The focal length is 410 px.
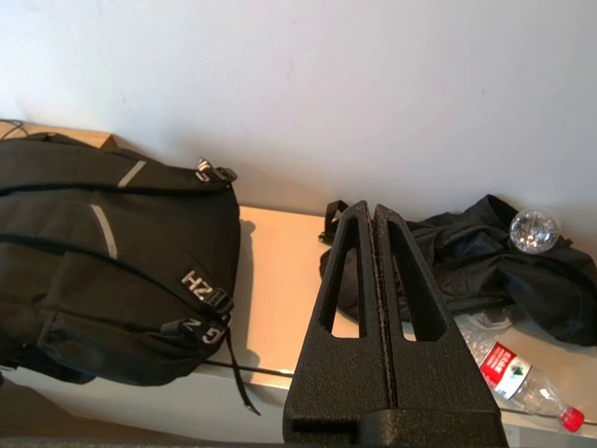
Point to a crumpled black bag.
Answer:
(486,273)

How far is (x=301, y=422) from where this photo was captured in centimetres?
6.8

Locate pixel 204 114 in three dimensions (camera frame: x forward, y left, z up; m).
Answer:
(0.719, 0.159, 0.188)

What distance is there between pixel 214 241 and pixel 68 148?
24.4 centimetres

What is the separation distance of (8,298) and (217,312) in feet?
0.749

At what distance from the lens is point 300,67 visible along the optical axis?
61.2 centimetres

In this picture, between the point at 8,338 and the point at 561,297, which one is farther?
the point at 561,297

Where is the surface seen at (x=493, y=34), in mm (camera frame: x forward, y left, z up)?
(510, -257, 250)

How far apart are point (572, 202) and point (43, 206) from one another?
0.814 metres

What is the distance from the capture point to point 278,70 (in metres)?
0.623

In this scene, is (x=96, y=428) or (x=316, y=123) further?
(x=96, y=428)

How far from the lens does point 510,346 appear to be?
0.635 meters

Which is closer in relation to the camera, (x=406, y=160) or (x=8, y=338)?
(x=8, y=338)

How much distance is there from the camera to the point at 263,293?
71.9cm

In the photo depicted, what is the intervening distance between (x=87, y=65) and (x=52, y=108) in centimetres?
14.6

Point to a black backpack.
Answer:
(83,249)

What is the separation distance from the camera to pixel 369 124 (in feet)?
2.151

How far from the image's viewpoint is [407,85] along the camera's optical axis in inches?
23.24

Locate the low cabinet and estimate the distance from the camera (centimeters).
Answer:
(279, 261), 76.3 centimeters

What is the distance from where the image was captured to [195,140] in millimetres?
768
